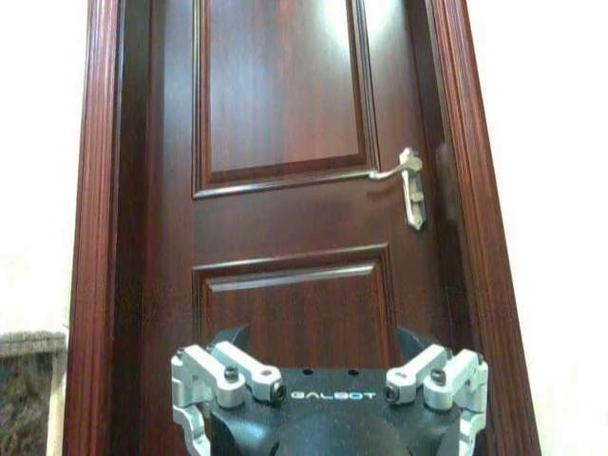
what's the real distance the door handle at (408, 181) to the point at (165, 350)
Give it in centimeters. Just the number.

61.6

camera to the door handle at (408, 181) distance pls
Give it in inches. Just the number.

27.9

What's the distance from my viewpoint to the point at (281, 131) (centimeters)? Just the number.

76.5

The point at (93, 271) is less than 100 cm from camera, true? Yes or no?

yes

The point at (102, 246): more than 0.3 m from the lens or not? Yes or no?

yes

